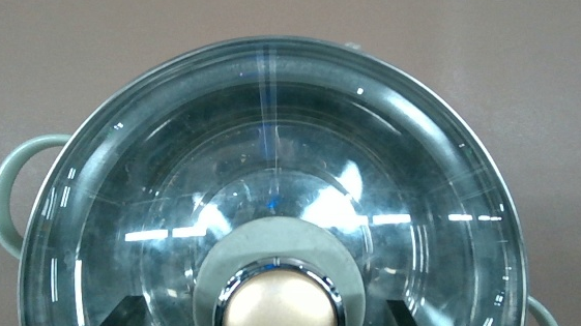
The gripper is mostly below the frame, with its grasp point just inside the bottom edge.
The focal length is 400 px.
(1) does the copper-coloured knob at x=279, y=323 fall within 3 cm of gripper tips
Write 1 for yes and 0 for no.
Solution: 0
